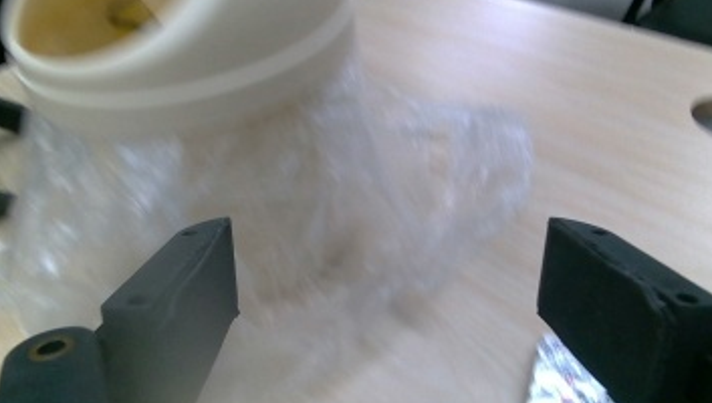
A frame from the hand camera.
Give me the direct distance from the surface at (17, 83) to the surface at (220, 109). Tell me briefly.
Around 39.1 centimetres.
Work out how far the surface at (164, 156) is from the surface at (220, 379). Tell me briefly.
Looks like 12.2 centimetres.
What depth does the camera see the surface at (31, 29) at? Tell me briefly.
17.0 centimetres.
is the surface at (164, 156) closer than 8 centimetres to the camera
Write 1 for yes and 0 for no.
0
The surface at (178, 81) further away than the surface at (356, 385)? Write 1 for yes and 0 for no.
0
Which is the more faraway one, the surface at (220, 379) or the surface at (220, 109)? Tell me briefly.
That's the surface at (220, 379).
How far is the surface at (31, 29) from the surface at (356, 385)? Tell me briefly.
Looks like 20.5 centimetres.
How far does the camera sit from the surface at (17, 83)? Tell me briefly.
About 40.9 centimetres.
